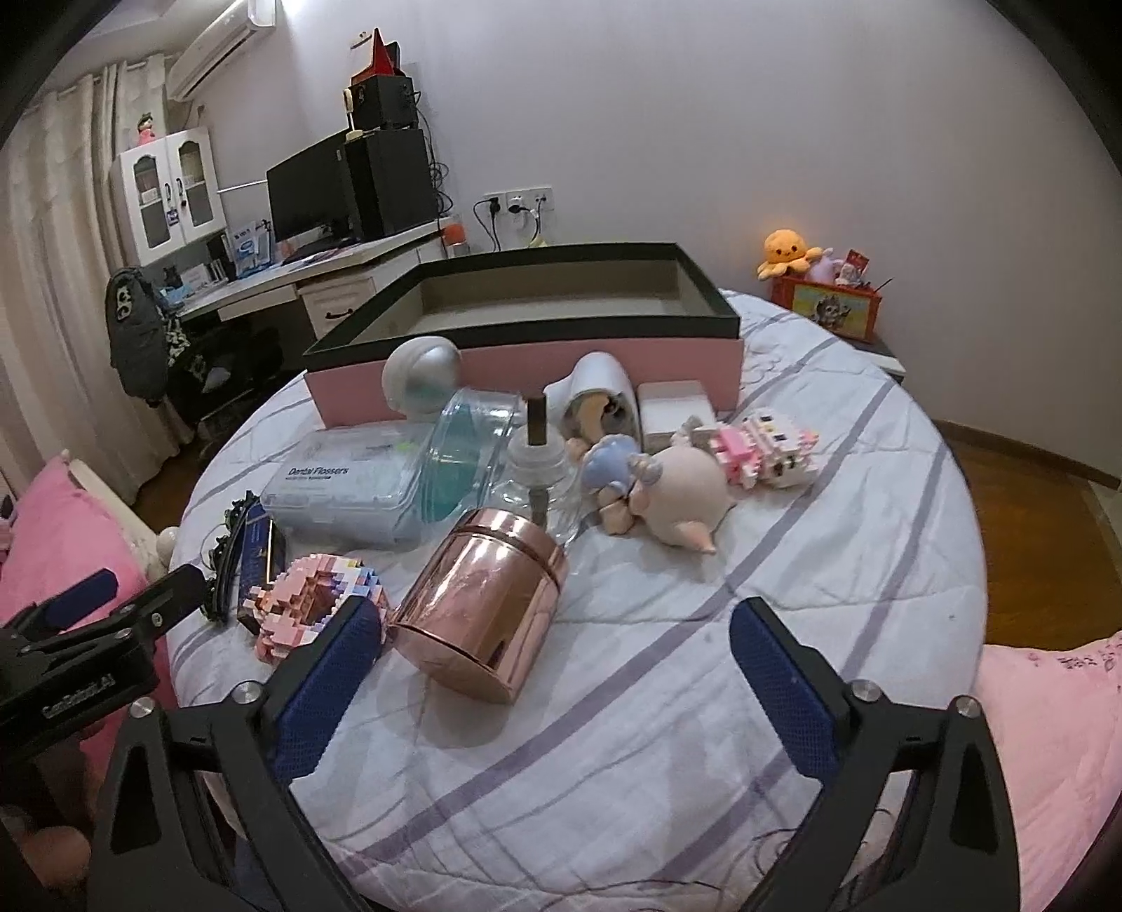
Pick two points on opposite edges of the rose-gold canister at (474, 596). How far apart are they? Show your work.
Physical span ≈ 4.4 cm
Opposite edges: (421, 573), (547, 630)
Apparent span = √((547 - 421)² + (630 - 573)²) = 138 px
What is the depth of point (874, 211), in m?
0.89
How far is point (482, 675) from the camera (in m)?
0.11
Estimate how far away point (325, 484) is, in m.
0.18
